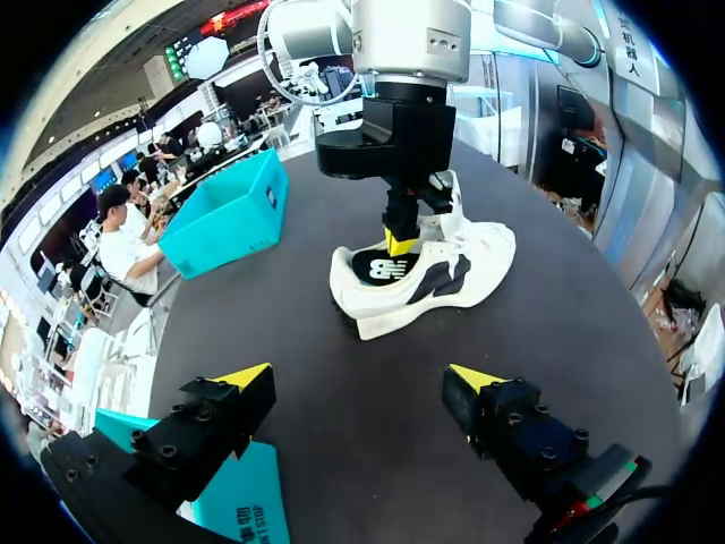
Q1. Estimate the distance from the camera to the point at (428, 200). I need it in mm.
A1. 184 millimeters.

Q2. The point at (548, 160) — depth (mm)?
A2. 1379 millimeters.

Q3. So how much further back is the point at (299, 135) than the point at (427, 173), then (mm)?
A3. 2413 millimeters.

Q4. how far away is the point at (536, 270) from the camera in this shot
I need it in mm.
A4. 319 millimeters.

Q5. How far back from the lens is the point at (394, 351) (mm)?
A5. 298 millimeters.

